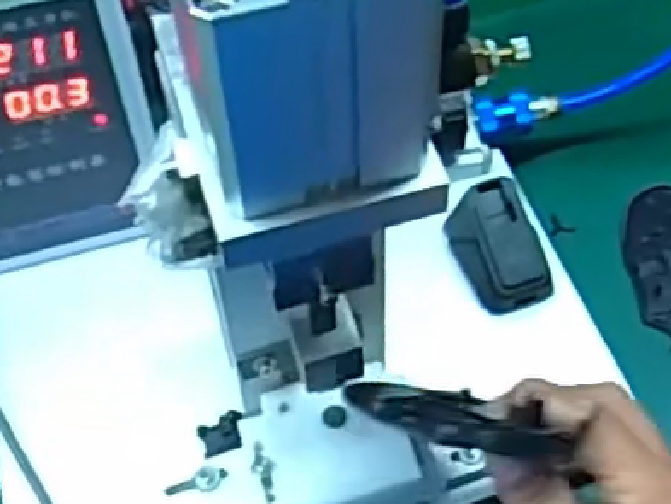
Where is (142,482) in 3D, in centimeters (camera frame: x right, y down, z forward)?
(-8.8, 10.7, 51.8)

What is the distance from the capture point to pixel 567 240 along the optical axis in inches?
24.47

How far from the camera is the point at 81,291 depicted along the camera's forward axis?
26.10 inches

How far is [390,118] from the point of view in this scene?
0.983 feet

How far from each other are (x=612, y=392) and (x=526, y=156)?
0.737ft

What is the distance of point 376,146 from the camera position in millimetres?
306

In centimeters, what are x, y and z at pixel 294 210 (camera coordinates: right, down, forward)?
(-1.1, -1.2, 31.1)

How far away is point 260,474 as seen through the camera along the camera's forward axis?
0.50 metres

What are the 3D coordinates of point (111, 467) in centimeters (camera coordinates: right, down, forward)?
(-10.3, 10.1, 52.4)

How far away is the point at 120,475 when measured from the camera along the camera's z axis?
51.9 centimetres

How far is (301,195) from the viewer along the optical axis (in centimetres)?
30.8

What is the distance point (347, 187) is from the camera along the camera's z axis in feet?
1.02

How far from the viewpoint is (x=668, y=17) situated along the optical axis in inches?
29.00
